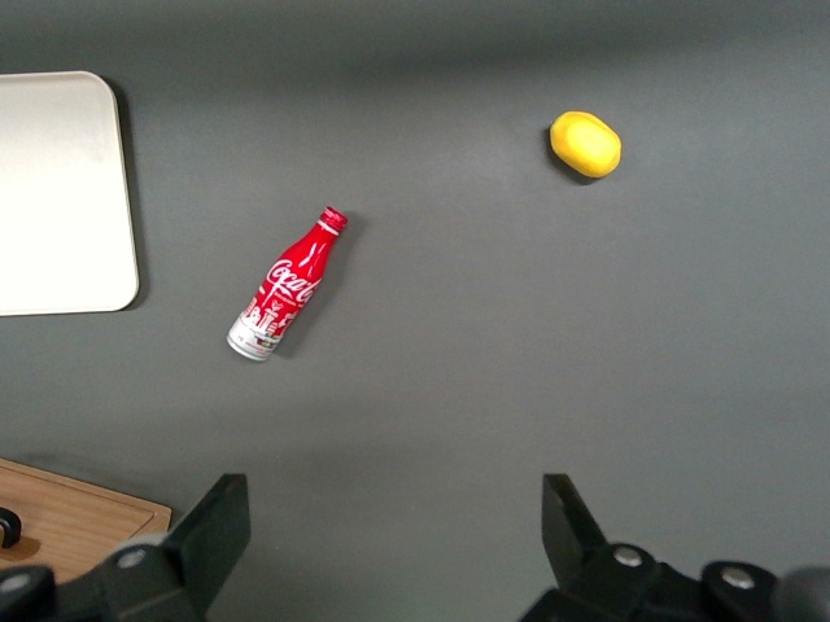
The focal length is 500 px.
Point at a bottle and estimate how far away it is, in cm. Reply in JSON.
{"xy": [287, 285], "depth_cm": 54.0}
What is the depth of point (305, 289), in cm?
54.9
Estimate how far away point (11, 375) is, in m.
0.603
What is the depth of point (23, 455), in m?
0.617
